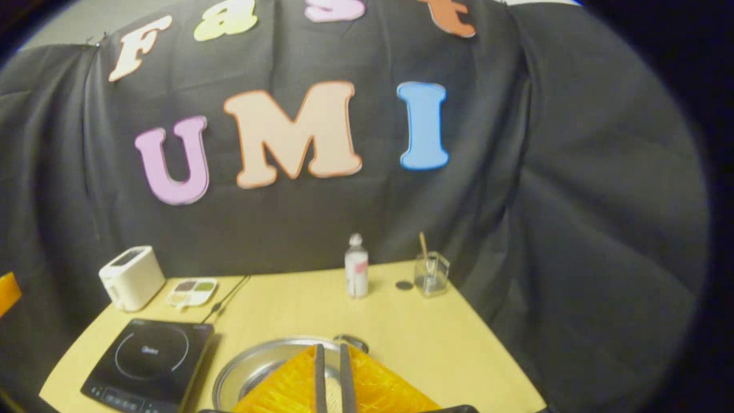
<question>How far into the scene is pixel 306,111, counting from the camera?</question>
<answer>Close to 679 millimetres.</answer>
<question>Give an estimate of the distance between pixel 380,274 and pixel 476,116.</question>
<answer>That's roughly 677 millimetres.</answer>
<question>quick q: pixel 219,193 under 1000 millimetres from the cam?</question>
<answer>yep</answer>
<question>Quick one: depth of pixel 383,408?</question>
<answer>Around 71 millimetres.</answer>
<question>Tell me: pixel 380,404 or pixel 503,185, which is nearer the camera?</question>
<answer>Pixel 380,404 is nearer the lens.</answer>
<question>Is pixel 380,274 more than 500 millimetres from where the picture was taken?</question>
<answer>yep</answer>
